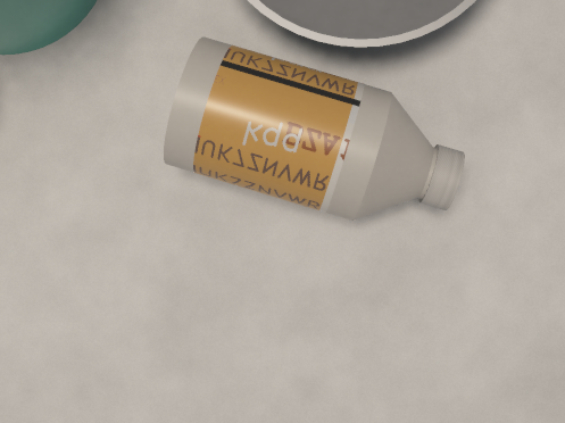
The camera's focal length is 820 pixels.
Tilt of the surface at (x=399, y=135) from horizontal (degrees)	41 degrees
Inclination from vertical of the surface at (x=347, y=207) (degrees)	28 degrees
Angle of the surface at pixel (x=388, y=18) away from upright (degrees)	42 degrees
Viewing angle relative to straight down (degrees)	2 degrees
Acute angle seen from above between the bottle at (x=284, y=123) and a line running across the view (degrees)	17 degrees
